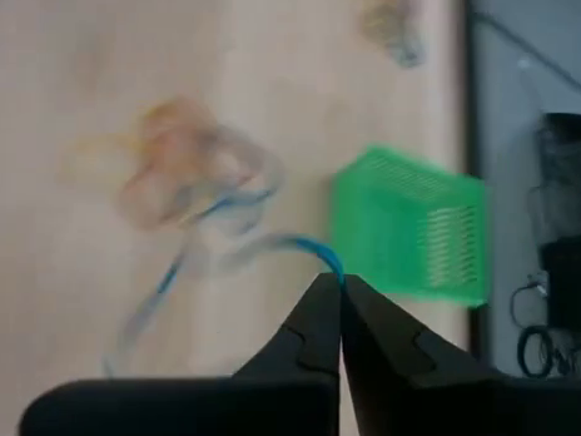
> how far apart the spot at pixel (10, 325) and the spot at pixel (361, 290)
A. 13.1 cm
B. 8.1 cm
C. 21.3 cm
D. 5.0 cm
C
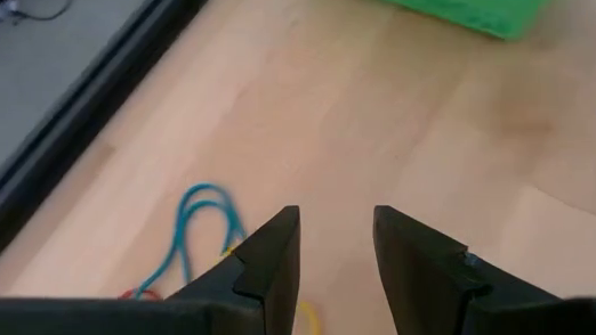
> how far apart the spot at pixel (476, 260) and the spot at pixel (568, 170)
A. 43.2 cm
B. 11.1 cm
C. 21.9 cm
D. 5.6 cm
B
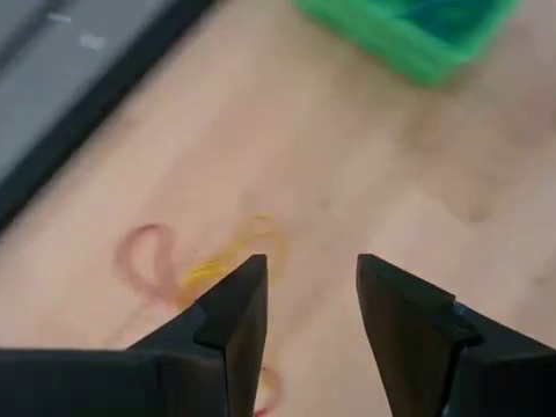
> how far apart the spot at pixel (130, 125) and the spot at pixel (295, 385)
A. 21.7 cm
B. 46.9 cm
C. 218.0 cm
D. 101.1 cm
A
